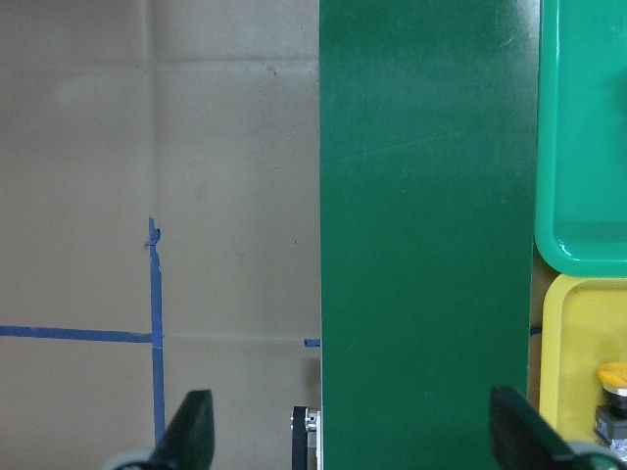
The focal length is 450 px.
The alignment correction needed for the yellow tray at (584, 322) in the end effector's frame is 0.21 metres to the right and 0.04 metres down.
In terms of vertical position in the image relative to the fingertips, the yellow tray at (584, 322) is further up.
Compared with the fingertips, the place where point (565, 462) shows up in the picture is lower.
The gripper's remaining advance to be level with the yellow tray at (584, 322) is 0.22 metres.
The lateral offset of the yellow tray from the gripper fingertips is 0.21 metres to the right.
